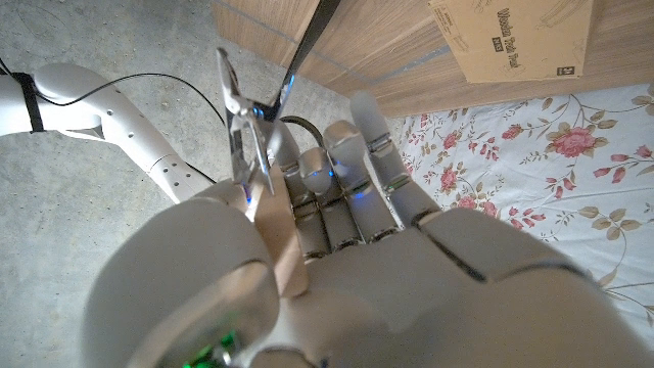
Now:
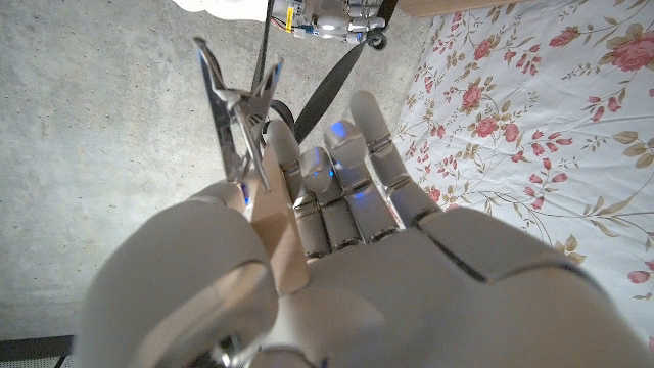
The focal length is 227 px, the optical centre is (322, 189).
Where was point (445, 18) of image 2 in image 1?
[414, 118]
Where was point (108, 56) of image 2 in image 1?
[122, 156]
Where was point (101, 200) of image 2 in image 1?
[80, 296]
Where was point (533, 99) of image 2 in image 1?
[501, 180]
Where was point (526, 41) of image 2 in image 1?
[483, 134]
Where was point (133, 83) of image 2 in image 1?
[139, 177]
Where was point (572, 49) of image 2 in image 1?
[521, 141]
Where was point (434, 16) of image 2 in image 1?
[405, 117]
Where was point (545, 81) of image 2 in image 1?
[506, 165]
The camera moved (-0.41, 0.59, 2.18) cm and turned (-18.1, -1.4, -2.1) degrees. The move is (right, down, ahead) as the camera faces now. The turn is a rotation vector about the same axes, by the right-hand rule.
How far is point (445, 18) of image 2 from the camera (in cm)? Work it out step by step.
Same point in image 1: (414, 118)
Lens distortion: small, but non-square pixels can throw off triangulation
Depth by eye ≈ 75.8 cm
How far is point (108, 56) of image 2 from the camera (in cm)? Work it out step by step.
Same point in image 1: (122, 156)
Lens distortion: small, but non-square pixels can throw off triangulation
Depth by eye ≈ 65.0 cm
